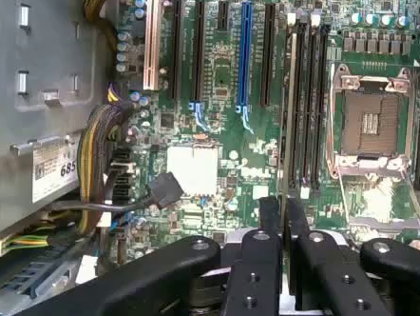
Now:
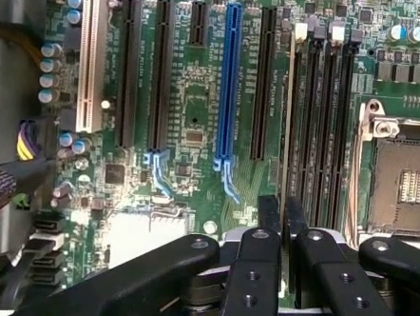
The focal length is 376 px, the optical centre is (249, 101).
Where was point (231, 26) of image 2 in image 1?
[245, 16]
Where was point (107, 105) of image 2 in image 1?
[164, 71]
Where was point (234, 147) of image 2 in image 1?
[249, 98]
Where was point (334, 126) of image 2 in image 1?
[315, 82]
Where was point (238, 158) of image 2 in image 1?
[252, 106]
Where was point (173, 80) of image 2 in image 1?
[206, 54]
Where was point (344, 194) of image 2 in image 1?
[324, 129]
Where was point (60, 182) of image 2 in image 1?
[130, 126]
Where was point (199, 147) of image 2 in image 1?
[224, 99]
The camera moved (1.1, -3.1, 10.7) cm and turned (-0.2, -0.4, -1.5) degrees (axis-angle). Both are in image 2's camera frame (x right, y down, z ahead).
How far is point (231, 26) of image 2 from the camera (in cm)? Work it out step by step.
Same point in image 1: (245, 16)
Lens distortion: small
Without the rotation = (245, 16) rotated by (0.2, 0.4, 1.5) degrees = (250, 15)
Disparity in x = 250 - 231 = 19 px
Pixels from centre = 250 - 249 = 1 px
Depth = (focal length · move right - pixels from centre · move ahead) / disparity = (376 · 1.1 - 1 · 10.7) / 19 = (413.6 - 10.7) / 19 = 402.9 / 19 = 21.2 cm
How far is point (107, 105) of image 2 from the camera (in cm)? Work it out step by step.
Same point in image 1: (164, 71)
Lens distortion: small
Without the rotation = (164, 71) rotated by (0.2, 0.4, 1.5) degrees = (168, 68)
Disparity in x = 168 - 107 = 61 px
Pixels from centre = 168 - 249 = -81 px
Depth = (focal length · move right - pixels from centre · move ahead) / disparity = (376 · 1.1 - (-81) · 10.7) / 61 = (413.6 - (-866.7)) / 61 = 1280.3 / 61 = 21.0 cm
